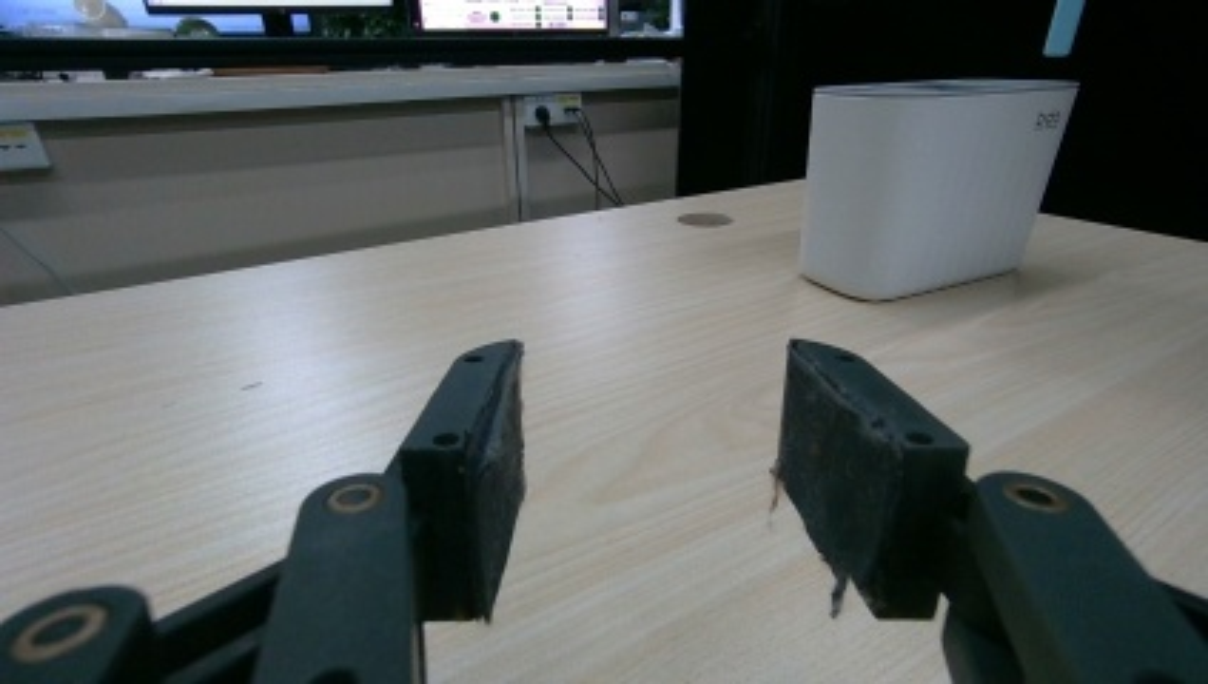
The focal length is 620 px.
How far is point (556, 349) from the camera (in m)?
0.306
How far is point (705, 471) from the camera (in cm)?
21.7
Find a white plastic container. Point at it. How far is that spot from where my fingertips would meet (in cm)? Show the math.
Where the fingertips would meet: pixel (657, 383), depth ~ 11.4 cm
White plastic container: pixel (933, 149), depth ~ 31.6 cm
Ahead = object depth - fingertip depth = 31.6 - 11.4 = 20.2 cm
Right of the fingertips ~ 16.0 cm
Down from the fingertips ~ -10.7 cm
Straight-line distance = sqrt(ahead**2 + right**2 + down**2) = sqrt(20.2**2 + 16.0**2 + (-10.7)**2) = 27.9 cm
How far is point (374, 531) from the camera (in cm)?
6.2
